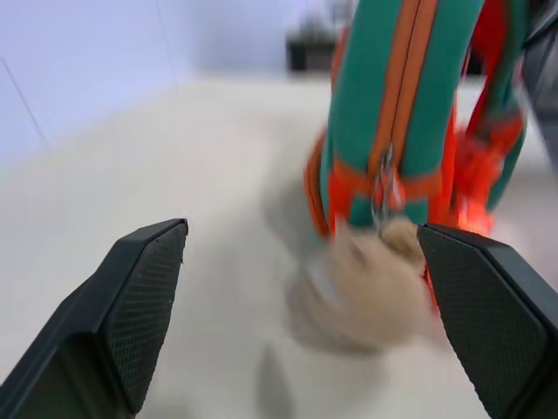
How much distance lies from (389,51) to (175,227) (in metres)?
0.14

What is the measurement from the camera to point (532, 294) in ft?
0.20

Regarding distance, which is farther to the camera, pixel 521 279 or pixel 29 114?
pixel 29 114

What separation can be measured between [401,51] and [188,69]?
76.4 centimetres

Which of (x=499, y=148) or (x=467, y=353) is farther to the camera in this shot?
(x=499, y=148)

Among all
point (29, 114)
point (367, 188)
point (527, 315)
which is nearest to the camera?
point (527, 315)

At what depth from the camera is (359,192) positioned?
211 mm

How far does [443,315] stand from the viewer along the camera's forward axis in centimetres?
8.9

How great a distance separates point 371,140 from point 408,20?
62mm

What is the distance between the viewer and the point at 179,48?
2.633 ft

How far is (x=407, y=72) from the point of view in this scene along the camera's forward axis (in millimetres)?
173

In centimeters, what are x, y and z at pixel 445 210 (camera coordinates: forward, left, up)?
(21.9, -10.6, 0.0)

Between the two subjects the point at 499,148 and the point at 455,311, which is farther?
the point at 499,148

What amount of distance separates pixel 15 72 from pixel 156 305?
637 millimetres

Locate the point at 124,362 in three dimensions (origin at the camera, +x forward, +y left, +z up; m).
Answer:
(0.063, 0.029, -0.028)

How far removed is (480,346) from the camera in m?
0.07

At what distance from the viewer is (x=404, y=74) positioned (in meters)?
0.17

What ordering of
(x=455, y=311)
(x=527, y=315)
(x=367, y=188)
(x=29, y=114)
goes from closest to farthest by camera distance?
(x=527, y=315), (x=455, y=311), (x=367, y=188), (x=29, y=114)

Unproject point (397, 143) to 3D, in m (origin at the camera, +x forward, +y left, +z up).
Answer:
(0.193, -0.067, 0.038)

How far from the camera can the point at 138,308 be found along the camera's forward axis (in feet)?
0.22

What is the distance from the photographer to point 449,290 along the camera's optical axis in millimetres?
87

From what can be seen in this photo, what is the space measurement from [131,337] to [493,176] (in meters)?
0.26
